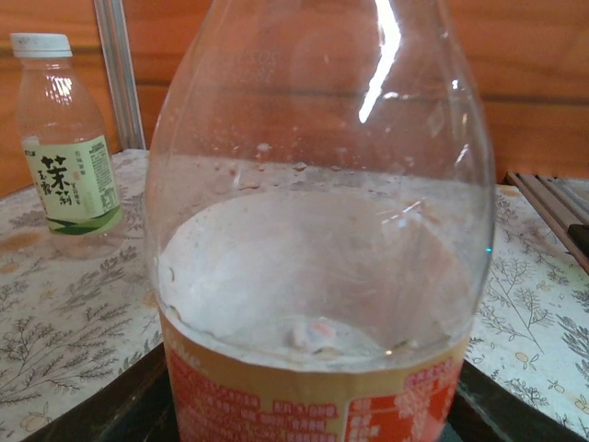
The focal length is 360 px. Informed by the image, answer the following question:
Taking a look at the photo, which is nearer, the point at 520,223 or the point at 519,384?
the point at 519,384

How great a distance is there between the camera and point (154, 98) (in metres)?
0.704

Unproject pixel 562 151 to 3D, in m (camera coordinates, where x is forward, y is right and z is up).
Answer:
(0.583, 0.439, 0.113)

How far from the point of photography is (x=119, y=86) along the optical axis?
2.275 ft

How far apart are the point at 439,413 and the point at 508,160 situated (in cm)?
65.3

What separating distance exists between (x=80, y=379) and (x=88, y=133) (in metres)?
0.206

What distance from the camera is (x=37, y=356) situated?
0.247m

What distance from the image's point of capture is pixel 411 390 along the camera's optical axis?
0.055 metres

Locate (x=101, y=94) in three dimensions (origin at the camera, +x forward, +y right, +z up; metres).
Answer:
(0.677, -0.368, 0.239)

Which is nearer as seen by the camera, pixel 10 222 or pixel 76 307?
pixel 76 307

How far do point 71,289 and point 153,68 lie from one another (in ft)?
1.674

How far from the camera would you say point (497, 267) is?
1.176ft

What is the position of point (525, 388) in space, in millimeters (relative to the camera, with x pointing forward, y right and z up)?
(232, 150, -110)

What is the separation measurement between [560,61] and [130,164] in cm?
70.6

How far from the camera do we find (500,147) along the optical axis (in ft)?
1.963

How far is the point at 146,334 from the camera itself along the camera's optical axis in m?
0.267

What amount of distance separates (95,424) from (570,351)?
318mm

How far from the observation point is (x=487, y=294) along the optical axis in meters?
0.320

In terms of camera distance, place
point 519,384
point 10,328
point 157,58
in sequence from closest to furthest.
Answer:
1. point 519,384
2. point 10,328
3. point 157,58

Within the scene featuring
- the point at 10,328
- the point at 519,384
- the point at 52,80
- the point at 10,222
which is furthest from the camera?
the point at 10,222

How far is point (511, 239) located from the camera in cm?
41.0

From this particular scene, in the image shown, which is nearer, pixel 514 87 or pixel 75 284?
pixel 75 284

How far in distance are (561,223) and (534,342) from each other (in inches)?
9.66
